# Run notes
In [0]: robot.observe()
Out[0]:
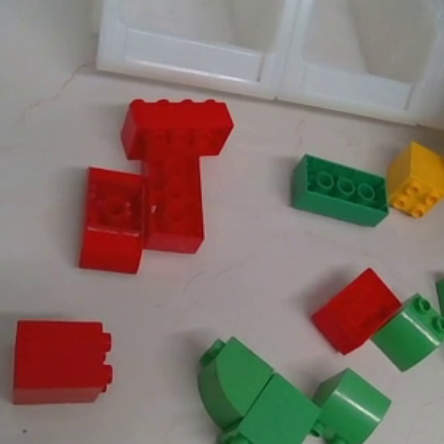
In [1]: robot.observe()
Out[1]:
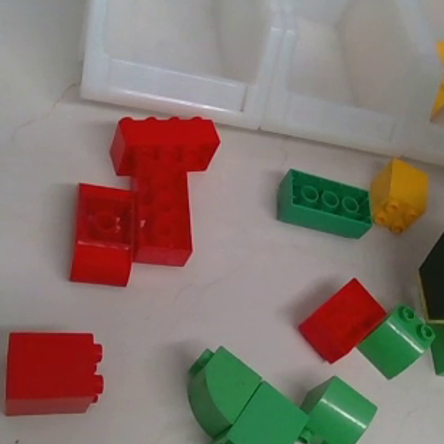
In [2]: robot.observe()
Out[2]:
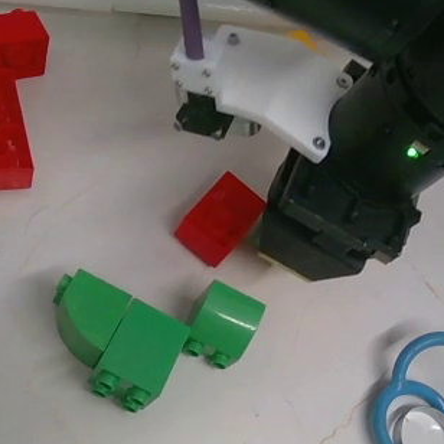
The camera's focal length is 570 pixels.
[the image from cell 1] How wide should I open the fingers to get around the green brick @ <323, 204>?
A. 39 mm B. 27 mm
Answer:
A
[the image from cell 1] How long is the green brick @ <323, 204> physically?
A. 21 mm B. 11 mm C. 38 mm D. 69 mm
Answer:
D
